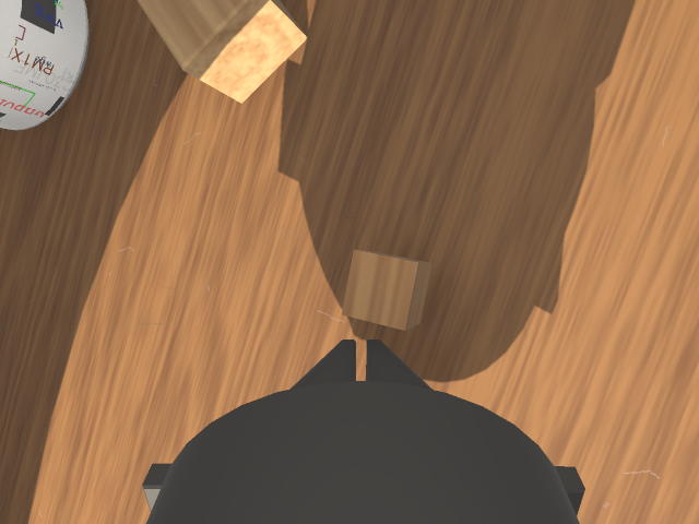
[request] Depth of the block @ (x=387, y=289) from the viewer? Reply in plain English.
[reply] Somewhere near 13.0 centimetres.
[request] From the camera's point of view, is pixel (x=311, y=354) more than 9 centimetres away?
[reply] yes
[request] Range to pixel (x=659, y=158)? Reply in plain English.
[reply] Pixel (x=659, y=158) sits about 12.4 centimetres away.
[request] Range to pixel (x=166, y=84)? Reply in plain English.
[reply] 18.1 centimetres.
